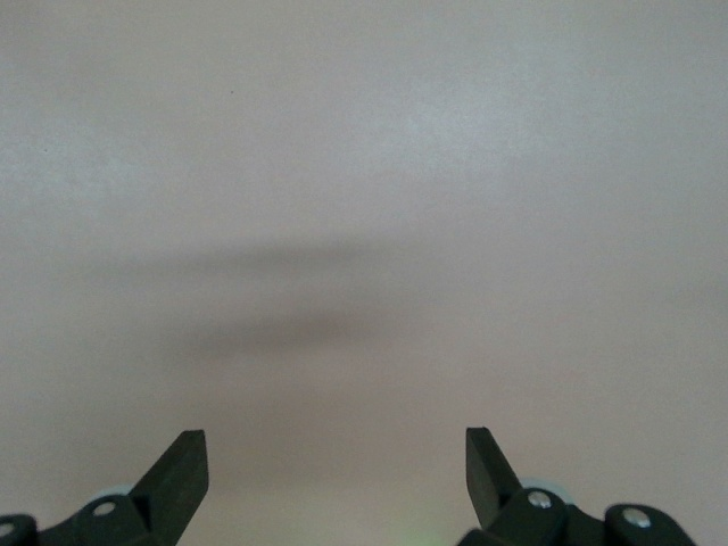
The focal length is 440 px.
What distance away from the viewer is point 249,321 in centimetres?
56.9

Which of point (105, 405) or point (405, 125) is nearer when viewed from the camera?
point (405, 125)

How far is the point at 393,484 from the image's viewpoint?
24.17 inches

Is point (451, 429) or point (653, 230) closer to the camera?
point (653, 230)

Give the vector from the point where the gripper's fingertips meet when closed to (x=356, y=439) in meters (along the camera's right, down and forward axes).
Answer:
(-0.003, 0.166, 0.437)

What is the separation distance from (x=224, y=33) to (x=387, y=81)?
193 mm

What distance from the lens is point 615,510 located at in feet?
0.316

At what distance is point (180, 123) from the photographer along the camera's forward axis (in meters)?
0.519

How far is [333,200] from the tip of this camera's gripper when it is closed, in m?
0.399

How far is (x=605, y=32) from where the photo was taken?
19.02 inches

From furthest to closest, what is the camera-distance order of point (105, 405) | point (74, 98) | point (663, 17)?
point (105, 405), point (74, 98), point (663, 17)

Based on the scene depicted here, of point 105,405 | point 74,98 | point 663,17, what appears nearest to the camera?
point 663,17

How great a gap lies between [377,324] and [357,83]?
29.1 cm

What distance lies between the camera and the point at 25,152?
1.747 ft

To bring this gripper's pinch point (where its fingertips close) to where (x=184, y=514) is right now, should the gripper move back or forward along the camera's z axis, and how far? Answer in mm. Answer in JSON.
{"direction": "back", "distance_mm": 34}

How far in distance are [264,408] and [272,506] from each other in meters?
0.155

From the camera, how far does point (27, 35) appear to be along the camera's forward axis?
0.504 metres

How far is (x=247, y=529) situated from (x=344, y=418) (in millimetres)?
233

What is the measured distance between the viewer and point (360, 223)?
1.764 feet

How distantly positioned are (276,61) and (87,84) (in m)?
0.228

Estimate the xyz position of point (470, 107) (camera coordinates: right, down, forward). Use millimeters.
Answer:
(119, -193, 505)

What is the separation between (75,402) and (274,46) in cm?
53.8

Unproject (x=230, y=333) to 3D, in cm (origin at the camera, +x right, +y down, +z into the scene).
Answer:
(-17.8, 7.7, 57.3)

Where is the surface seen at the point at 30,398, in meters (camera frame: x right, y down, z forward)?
(-0.465, 0.171, 0.603)

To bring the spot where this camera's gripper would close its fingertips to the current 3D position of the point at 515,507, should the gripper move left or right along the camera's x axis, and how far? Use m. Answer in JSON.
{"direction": "right", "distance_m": 0.046}

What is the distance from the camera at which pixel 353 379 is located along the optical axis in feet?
1.908
